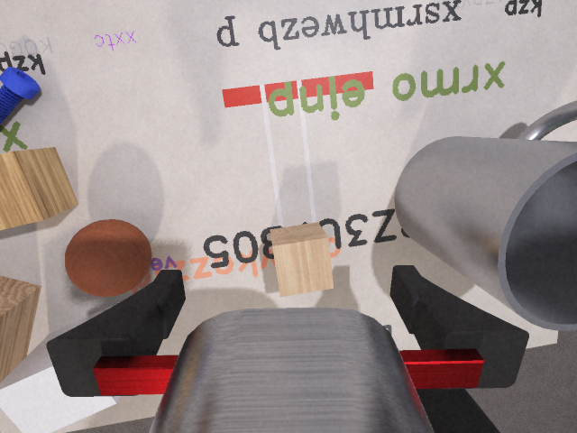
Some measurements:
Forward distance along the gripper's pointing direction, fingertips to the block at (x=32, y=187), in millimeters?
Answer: The block at (x=32, y=187): 23 mm.
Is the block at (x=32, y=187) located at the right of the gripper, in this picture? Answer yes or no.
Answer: no
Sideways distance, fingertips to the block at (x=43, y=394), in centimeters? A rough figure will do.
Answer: Approximately 12 cm left.
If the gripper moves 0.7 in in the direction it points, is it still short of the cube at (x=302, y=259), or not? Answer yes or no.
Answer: yes
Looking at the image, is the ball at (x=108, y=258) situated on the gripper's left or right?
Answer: Hmm, left.
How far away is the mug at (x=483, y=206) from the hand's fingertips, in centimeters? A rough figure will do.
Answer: That's about 9 cm.
